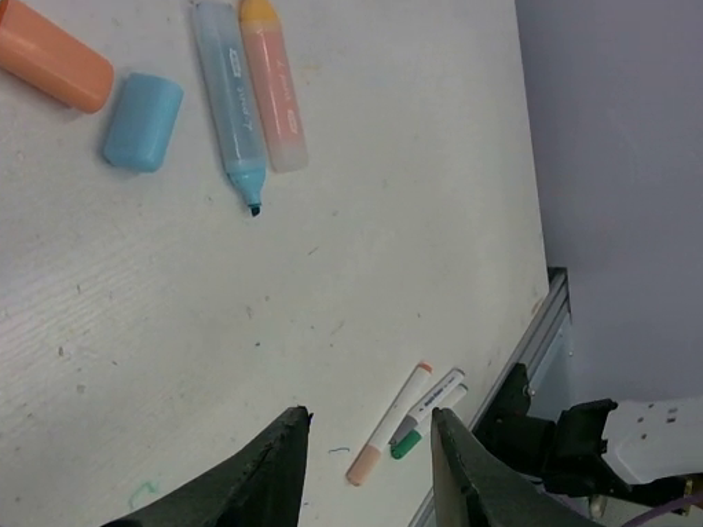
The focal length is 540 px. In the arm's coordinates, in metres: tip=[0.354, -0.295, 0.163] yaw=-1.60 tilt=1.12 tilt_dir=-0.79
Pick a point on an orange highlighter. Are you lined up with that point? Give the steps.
Orange highlighter: pixel (257, 18)
Where the gripper would land, going straight down: (96, 351)
Offset right in the picture: about 0.085 m
Offset up in the picture: about 0.165 m
Picture right, in the arm's axes = (cos(yaw), sin(yaw)) = (cos(-1.60), sin(-1.60)) = (-0.029, -1.000)
Picture up, in the arm's axes = (-sin(yaw), cos(yaw)) = (1.000, -0.029)
Move = offset right * picture right + offset up * picture up = 0.085 * (-0.029, -1.000) + 0.165 * (1.000, -0.029) = (0.163, -0.090) m
New position = tip + move = (0.354, -0.295) + (0.163, -0.090) = (0.517, -0.385) m
Length of the move = sqrt(0.163^2 + (-0.090)^2) = 0.186 m
Lined up (within 0.02 m)? 0.186 >= 0.02, so no
